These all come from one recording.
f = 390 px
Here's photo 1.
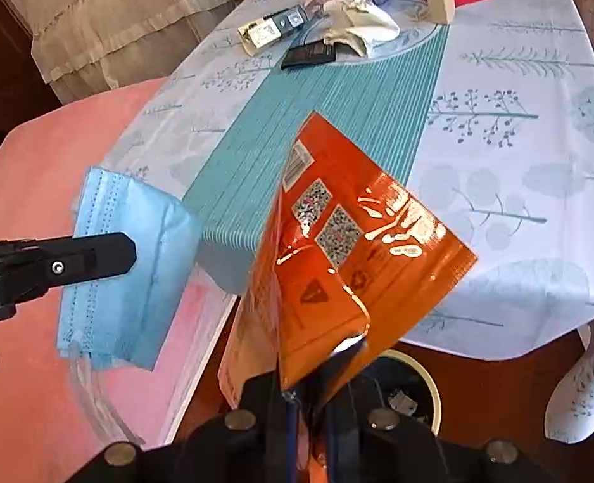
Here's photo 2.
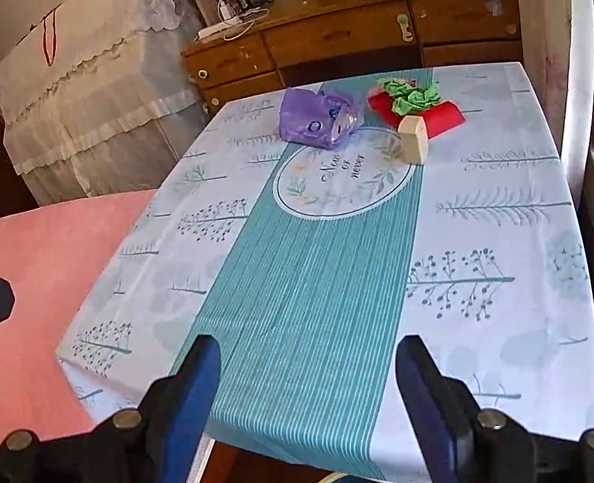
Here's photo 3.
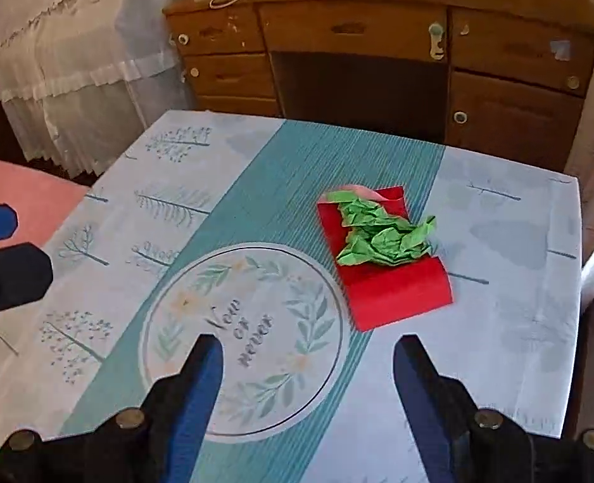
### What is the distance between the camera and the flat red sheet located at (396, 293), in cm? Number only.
31.6

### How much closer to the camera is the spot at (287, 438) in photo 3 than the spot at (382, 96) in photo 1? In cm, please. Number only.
9.5

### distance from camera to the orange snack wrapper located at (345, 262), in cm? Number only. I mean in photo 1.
9.7

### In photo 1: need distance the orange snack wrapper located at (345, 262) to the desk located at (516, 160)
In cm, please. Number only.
24.8

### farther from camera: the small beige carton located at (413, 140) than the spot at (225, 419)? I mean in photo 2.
Yes

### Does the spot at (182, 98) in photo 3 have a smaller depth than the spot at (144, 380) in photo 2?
No

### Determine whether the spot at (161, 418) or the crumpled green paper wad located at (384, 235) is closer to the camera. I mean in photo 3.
spot at (161, 418)

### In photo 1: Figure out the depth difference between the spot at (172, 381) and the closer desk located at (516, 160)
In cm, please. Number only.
37.4

